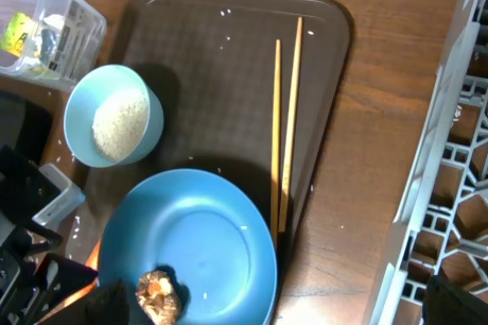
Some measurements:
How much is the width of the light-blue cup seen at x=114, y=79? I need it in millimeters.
~118 mm.
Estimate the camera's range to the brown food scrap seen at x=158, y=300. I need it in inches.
~14.6 in.
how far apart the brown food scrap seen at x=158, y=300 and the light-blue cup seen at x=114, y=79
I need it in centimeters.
~26.4 cm.
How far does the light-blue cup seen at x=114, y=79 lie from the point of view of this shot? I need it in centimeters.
~41.4 cm.
